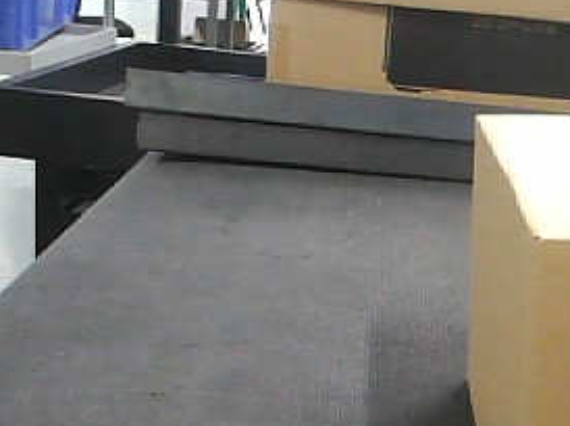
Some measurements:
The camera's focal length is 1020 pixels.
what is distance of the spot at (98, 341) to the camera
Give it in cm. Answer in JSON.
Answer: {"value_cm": 59.5}
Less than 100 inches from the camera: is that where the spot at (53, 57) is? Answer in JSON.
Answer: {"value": true}
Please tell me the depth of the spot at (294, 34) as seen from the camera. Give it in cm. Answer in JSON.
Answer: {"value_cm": 98.5}
